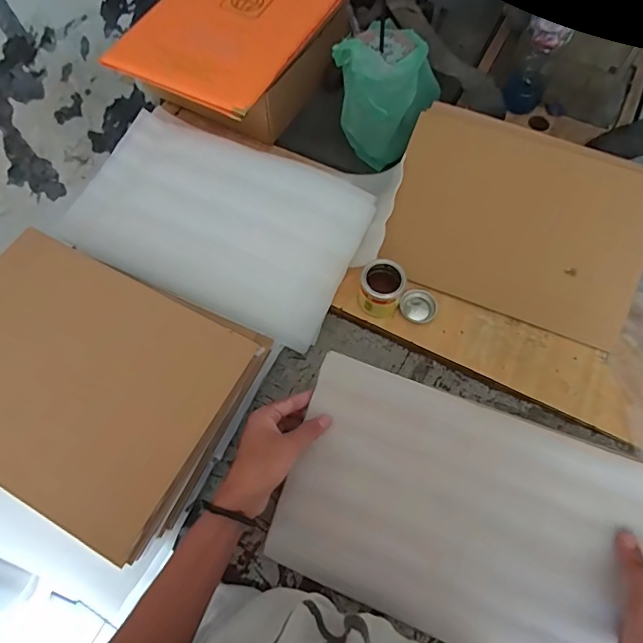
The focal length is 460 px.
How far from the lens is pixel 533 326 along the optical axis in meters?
0.613

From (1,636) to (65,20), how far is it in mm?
1364

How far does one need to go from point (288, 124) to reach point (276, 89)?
2.39 inches

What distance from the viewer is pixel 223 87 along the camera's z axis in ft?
2.030

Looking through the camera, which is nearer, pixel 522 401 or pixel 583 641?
pixel 583 641

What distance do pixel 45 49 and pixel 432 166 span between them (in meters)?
0.914

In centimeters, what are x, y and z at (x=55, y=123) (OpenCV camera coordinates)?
(-62.9, -46.7, 109.5)

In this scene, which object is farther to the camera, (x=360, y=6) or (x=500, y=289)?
(x=360, y=6)

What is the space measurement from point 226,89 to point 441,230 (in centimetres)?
34.3

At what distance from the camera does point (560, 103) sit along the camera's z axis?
0.795m

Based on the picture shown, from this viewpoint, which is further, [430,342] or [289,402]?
[430,342]

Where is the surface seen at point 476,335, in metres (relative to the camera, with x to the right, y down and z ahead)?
(0.204, 0.018, 0.611)

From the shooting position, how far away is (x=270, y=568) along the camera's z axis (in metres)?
0.507

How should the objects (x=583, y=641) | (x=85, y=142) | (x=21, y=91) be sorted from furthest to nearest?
(x=85, y=142) → (x=21, y=91) → (x=583, y=641)

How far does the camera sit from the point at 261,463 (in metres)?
0.440

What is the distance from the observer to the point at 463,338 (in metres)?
0.610

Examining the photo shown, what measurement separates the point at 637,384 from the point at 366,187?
44.0cm

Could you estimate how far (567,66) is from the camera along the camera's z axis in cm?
75.9

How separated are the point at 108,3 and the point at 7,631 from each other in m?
1.444

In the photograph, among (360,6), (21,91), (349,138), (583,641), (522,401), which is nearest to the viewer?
(583,641)

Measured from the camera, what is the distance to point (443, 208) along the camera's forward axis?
61.5 centimetres

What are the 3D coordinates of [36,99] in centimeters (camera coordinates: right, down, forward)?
(-63.1, -49.3, 102.8)

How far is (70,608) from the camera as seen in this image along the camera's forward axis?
1.045 metres
